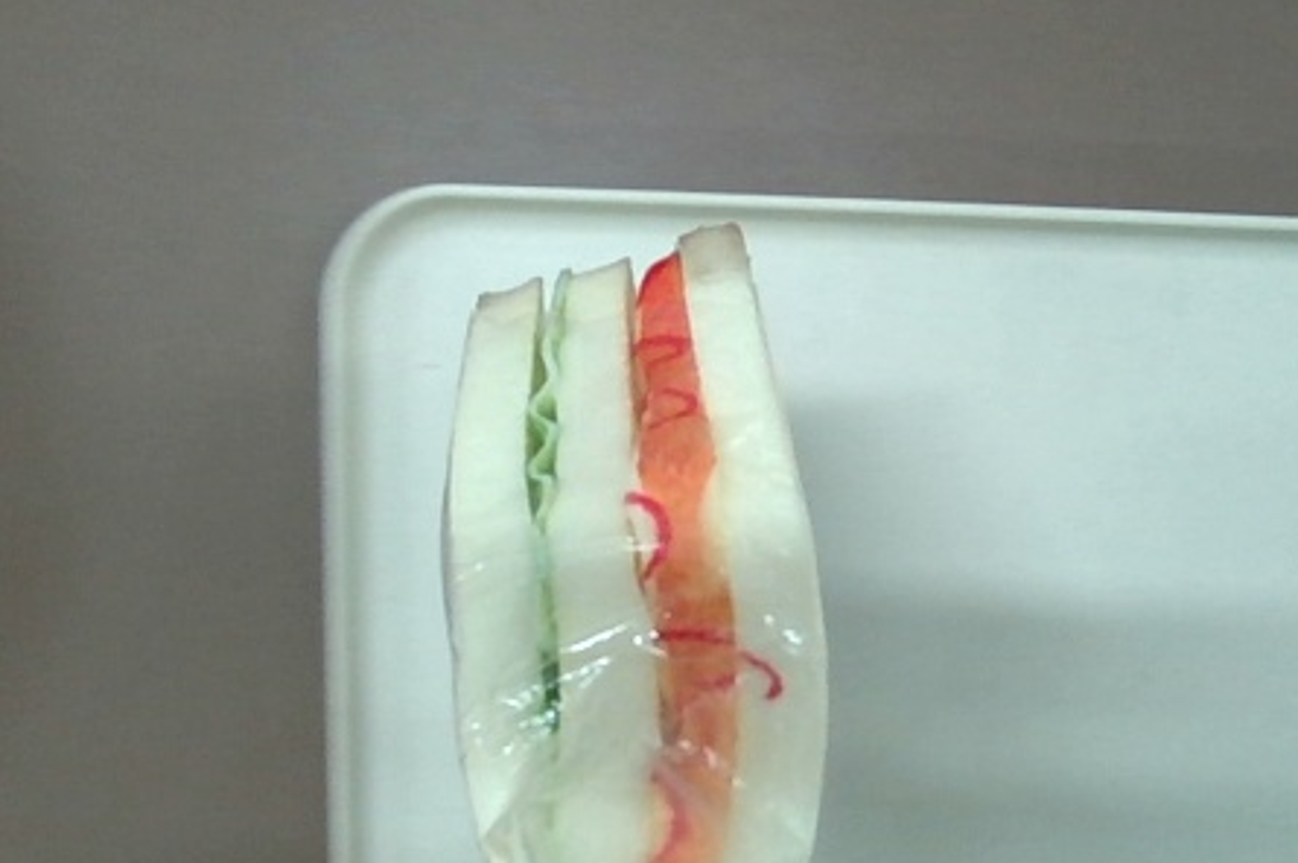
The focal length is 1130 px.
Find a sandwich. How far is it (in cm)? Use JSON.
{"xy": [634, 666], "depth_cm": 13.5}
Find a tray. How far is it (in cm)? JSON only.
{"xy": [1191, 607], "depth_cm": 31.9}
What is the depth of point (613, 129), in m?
0.307
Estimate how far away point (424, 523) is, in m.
0.322
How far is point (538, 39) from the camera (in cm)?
30.4
